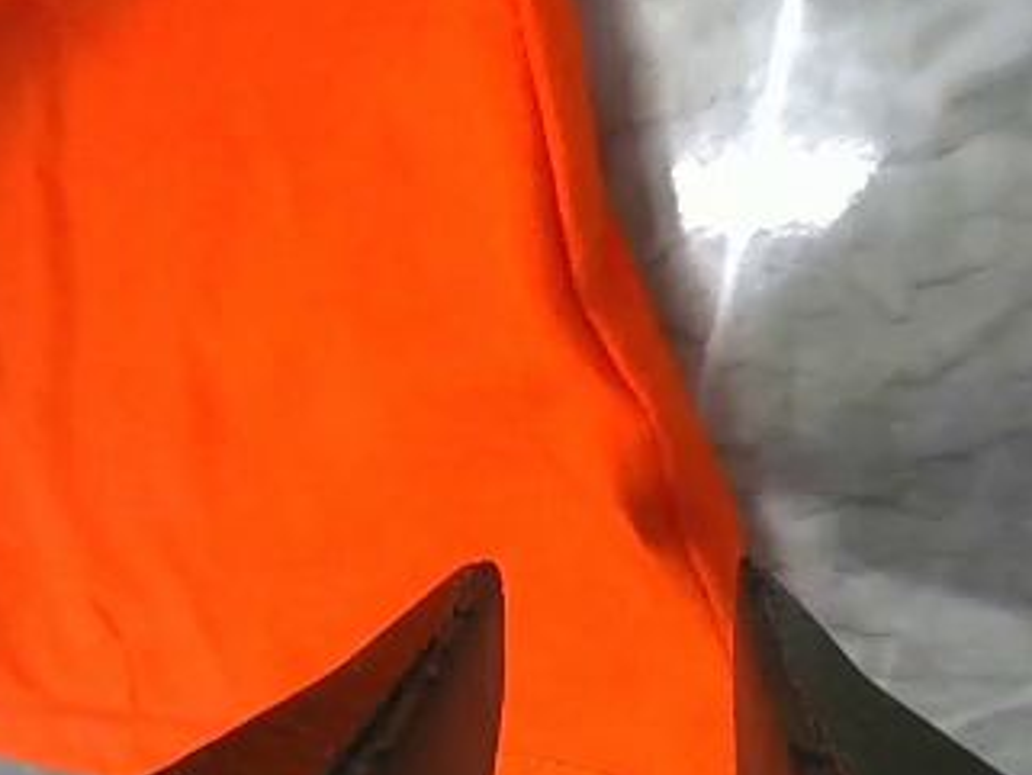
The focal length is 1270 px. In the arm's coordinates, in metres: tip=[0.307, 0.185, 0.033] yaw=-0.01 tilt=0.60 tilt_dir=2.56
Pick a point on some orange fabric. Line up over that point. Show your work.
Orange fabric: at (123, 281)
Where the gripper would land: (680, 525)
Error right in the picture: about -0.097 m
Error up in the picture: about 0.013 m
Picture right, in the arm's axes = (cos(yaw), sin(yaw)) = (cos(-0.01), sin(-0.01)) = (1.000, -0.010)
Picture up, in the arm's axes = (-sin(yaw), cos(yaw)) = (0.010, 1.000)
Move = error right * picture right + error up * picture up = -0.097 * (1.000, -0.010) + 0.013 * (0.010, 1.000) = (-0.097, 0.014) m
Goal = tip + move = (0.307, 0.185) + (-0.097, 0.014) = (0.210, 0.199) m
Length of the move = sqrt((-0.097)^2 + 0.014^2) = 0.098 m
Lined up before the move (within 0.02 m)? 0.098 >= 0.02, so no
